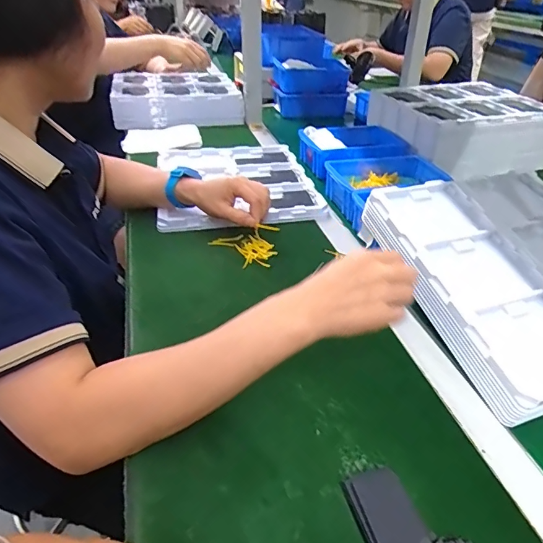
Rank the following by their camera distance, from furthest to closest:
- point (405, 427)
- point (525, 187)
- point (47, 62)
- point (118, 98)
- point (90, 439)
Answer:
1. point (118, 98)
2. point (525, 187)
3. point (47, 62)
4. point (405, 427)
5. point (90, 439)

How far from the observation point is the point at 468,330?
0.428 meters

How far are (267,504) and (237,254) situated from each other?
368mm

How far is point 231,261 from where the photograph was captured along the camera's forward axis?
621 millimetres

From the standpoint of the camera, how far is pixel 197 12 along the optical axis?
2.455 metres

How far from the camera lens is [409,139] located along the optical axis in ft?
2.941

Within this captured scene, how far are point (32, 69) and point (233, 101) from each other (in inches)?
28.97

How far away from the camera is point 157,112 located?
1.071 meters

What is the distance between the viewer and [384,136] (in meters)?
0.969

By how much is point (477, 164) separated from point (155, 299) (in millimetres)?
701

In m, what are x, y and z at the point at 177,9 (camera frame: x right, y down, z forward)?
(-0.527, -1.478, 2.542)

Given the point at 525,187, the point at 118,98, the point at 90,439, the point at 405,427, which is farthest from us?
the point at 118,98

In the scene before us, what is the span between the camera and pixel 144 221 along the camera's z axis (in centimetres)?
71.1

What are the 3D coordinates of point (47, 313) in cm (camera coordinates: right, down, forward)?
(-17.8, 3.4, 35.9)

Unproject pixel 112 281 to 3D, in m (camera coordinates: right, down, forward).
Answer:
(-0.202, 0.013, 0.574)

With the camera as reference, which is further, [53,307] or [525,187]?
[525,187]

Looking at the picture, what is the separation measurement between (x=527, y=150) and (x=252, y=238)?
633 millimetres

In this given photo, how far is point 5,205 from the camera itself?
1.196 ft

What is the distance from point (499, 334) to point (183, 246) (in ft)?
1.428

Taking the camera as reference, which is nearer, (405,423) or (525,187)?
(405,423)

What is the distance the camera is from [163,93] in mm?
1135

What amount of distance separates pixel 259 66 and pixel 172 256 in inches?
27.39
